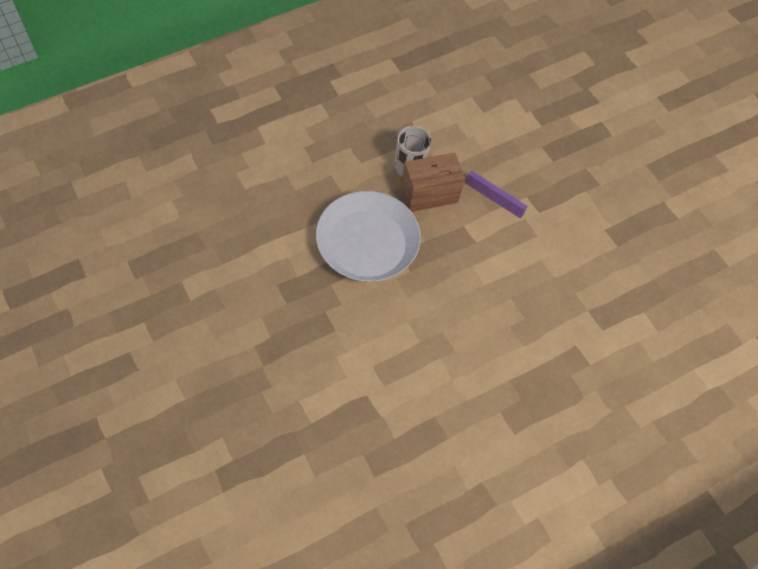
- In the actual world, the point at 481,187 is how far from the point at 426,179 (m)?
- 0.11 m
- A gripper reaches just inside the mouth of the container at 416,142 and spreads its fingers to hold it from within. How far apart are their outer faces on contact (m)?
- 0.05 m
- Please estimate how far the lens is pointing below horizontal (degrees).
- 62 deg
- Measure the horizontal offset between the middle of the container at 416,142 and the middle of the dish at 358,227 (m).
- 0.16 m
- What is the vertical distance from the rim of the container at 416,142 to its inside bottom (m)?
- 0.06 m
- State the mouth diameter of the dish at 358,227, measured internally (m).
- 0.15 m
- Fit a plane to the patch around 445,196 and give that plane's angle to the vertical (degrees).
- 0 deg
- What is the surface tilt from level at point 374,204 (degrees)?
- 51 deg
